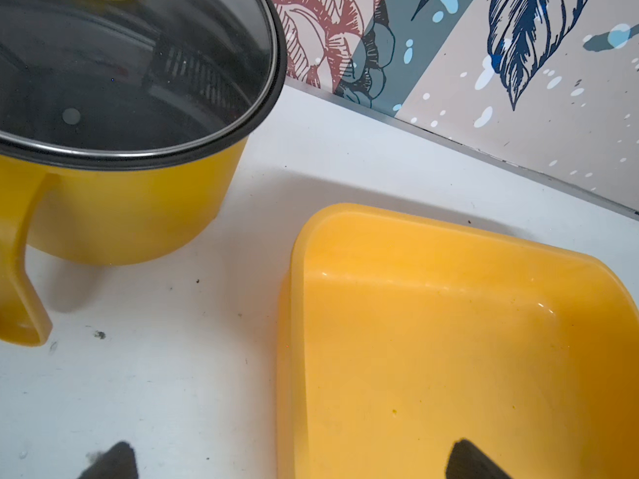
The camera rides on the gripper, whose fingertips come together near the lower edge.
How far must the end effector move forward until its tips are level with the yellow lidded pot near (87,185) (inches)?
Looks like 2.4 inches.
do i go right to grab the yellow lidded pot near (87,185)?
No.
